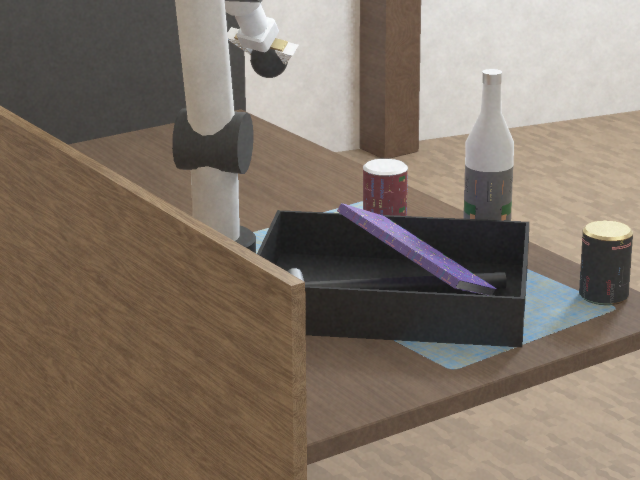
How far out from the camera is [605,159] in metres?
5.042

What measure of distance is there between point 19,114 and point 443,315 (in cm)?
112.5

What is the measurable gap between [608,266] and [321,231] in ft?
1.537

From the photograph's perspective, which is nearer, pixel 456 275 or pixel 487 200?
pixel 456 275

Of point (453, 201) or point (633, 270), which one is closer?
point (633, 270)

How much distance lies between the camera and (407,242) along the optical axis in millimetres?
2393

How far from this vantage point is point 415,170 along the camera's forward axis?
495.8 centimetres

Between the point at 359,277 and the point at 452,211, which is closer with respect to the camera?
the point at 359,277

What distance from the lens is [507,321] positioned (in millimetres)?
2282

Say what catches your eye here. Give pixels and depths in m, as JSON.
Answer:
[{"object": "can", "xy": [385, 187], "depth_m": 2.663}, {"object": "bottle", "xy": [489, 157], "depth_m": 2.524}]

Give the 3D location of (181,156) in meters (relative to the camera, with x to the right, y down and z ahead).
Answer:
(-0.214, -0.129, 2.512)

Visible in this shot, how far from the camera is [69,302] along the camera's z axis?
2.500 meters

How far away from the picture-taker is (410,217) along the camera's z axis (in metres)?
2.561

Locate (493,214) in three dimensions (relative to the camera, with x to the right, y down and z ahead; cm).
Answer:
(27.3, -4.0, 256.0)

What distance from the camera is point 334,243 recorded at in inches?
102.22

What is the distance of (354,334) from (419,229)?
1.004 feet

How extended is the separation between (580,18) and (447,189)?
0.895 meters

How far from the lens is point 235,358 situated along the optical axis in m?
2.087
